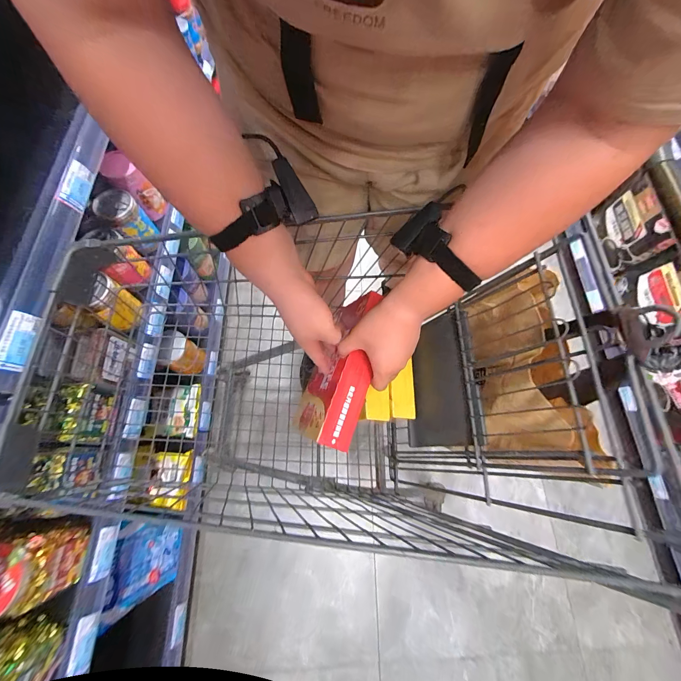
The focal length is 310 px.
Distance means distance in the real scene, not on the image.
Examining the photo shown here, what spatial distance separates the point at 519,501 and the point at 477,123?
3.910 feet

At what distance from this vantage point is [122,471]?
2.036ft

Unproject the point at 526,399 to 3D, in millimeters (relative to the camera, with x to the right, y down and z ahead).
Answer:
(272, 86, 451)

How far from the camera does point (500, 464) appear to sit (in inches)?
17.70

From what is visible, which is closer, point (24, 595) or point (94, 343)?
point (24, 595)

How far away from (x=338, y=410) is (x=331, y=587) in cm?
80.7

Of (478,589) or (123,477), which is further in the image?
(478,589)

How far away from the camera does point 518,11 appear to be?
0.687 feet

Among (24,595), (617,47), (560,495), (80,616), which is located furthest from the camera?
(560,495)

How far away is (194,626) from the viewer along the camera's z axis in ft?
2.87

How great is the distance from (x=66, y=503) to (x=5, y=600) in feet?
0.43

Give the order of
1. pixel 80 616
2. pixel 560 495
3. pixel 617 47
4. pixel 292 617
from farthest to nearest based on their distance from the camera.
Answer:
pixel 560 495, pixel 292 617, pixel 80 616, pixel 617 47

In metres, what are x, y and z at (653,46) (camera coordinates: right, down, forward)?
(0.193, -0.181, 0.190)

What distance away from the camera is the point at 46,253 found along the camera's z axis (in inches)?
18.73

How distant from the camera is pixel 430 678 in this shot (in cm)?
86.3

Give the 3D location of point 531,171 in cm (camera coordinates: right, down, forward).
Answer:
(17.7, -15.7, 28.6)

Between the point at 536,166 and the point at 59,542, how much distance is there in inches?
33.04

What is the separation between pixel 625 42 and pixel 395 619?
1.23m

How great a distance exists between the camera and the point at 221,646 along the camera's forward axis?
0.86 m

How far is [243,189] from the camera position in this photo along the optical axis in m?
0.32

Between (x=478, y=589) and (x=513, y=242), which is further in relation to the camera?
(x=478, y=589)

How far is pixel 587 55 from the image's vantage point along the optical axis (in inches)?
9.58

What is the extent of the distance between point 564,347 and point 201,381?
952 millimetres
